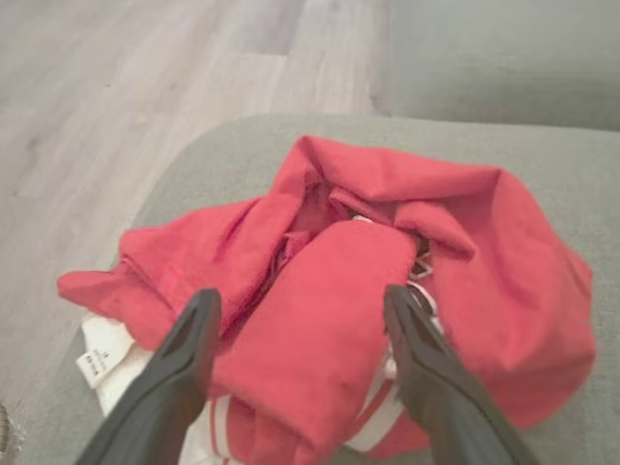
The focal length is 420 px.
Does the wood floor at (13, 110) lie farther from the camera than the crumpled red garment at (351, 322)? Return JSON.
Answer:
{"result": true}
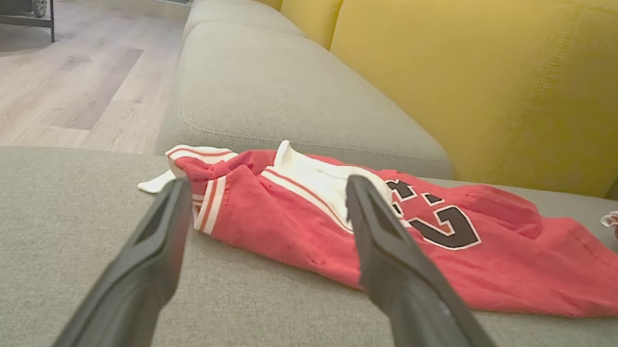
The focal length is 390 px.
Does the yellow backrest at (498, 66) lie farther from the camera than the garment at (515, 265)? Return JSON.
Answer:
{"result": true}
